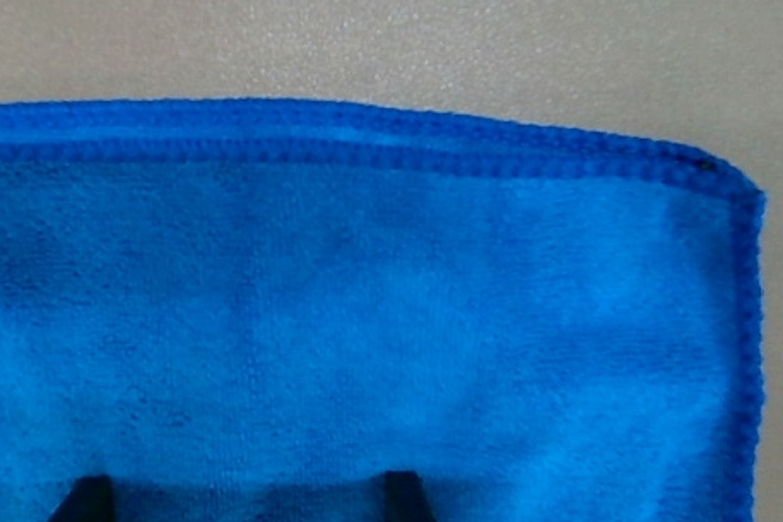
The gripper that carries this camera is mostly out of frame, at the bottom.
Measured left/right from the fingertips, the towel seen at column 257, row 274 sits 0.3cm to the right.
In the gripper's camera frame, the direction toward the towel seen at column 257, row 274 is up.
